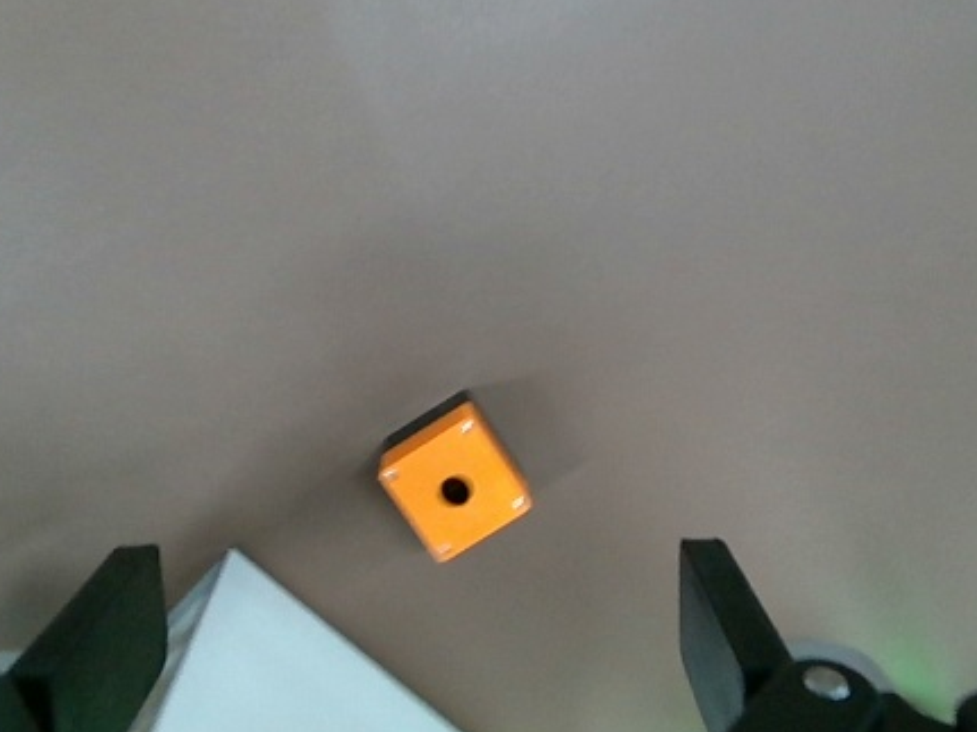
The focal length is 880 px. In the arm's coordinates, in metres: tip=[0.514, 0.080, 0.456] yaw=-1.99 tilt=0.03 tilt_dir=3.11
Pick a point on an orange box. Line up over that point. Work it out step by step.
Orange box: pixel (445, 472)
Going straight down, the gripper lands at: (451, 234)
Error right in the image ≈ -0.006 m
Error up in the image ≈ -0.151 m
Image right, in the arm's axes = (cos(yaw), sin(yaw)) = (cos(-1.99), sin(-1.99)) = (-0.407, -0.913)
Image up, in the arm's axes = (-sin(yaw), cos(yaw)) = (0.913, -0.407)
Move = error right · image right + error up · image up = -0.006 · (-0.407, -0.913) + (-0.151) · (0.913, -0.407) = (-0.135, 0.067) m
Goal = tip + move = (0.514, 0.080) + (-0.135, 0.067) = (0.379, 0.147) m
Length of the move = √((-0.135)² + 0.067²) = 0.151 m
Lined up before the move (within 0.02 m)? 0.151 ≥ 0.02, so no
